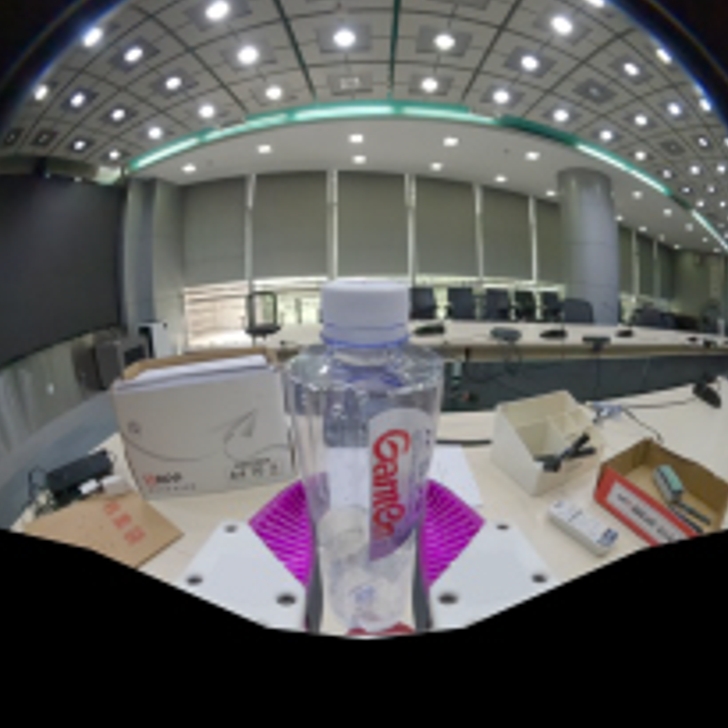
* **depth at the white cardboard box seen at (x=204, y=417):** 0.45 meters.
* **sensor-to-spot at pixel (x=307, y=250) distance:** 4.75 meters.
* **the white cardboard box seen at (x=204, y=417) / the spot at pixel (x=253, y=360) distance:** 0.18 meters.
* **distant one of the spot at pixel (x=353, y=257), the spot at pixel (x=200, y=118):** The spot at pixel (x=353, y=257).
* **depth reading for the spot at pixel (x=491, y=307):** 5.15 meters.
* **the spot at pixel (x=221, y=182) depth value:** 4.18 meters.
* **depth of the spot at pixel (x=527, y=136):** 2.54 meters.
* **the spot at pixel (x=253, y=360) camera distance:** 0.60 meters.
